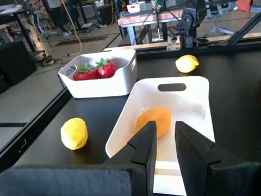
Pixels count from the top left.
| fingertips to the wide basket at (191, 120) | 10.0 inches |
